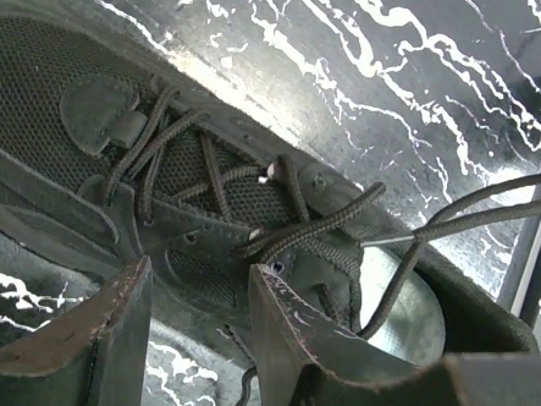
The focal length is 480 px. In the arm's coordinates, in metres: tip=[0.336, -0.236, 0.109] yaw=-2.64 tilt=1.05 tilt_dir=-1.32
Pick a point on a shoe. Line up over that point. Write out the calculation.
Shoe: at (89, 151)
Going straight down, the gripper lands at: (185, 275)
Offset right in the image ≈ -0.034 m
Offset up in the image ≈ 0.040 m
Image right, in the arm's axes = (cos(yaw), sin(yaw)) = (cos(-2.64), sin(-2.64)) = (-0.877, -0.481)
Image up, in the arm's axes = (-sin(yaw), cos(yaw)) = (0.481, -0.877)
Move = offset right · image right + offset up · image up = -0.034 · (-0.877, -0.481) + 0.040 · (0.481, -0.877) = (0.049, -0.019) m
Target = tip + move = (0.336, -0.236) + (0.049, -0.019) = (0.385, -0.255) m
Distance to move = √(0.049² + (-0.019)²) = 0.053 m
Lined up already (within 0.02 m)? 0.053 ≥ 0.02, so no
